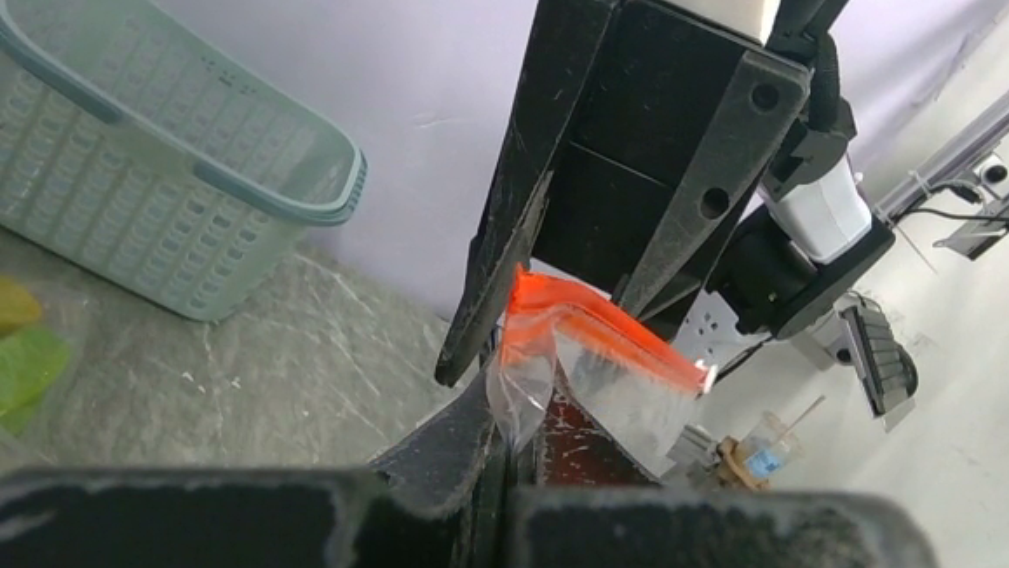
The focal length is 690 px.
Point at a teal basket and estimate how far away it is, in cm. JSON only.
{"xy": [161, 166], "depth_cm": 50.5}
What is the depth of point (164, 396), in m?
0.538
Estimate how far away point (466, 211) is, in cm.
89.4
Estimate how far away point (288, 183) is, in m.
0.708
